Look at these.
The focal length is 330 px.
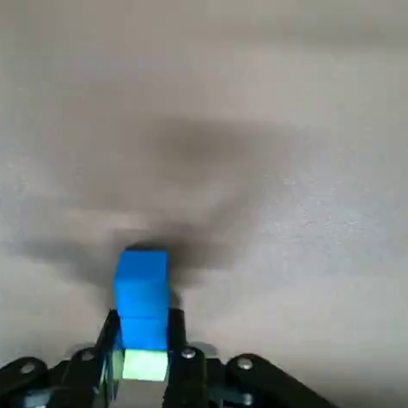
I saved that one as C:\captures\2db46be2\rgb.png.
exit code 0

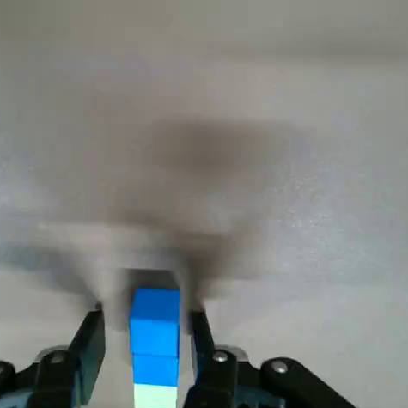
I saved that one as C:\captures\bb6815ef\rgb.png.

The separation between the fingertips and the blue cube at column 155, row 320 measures 1.2 inches.
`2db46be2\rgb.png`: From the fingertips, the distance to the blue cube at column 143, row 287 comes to 1.8 inches.
